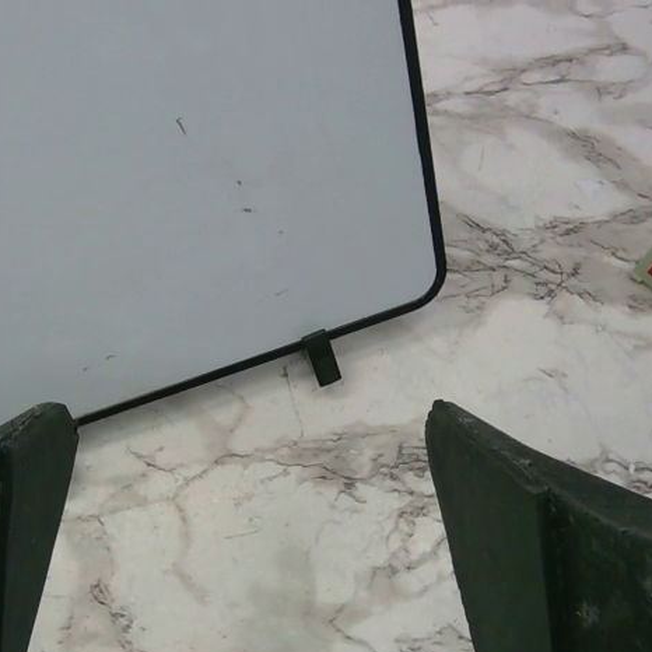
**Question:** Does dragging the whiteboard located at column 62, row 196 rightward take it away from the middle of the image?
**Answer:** No.

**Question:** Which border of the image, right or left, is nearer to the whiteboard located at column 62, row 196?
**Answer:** Left.

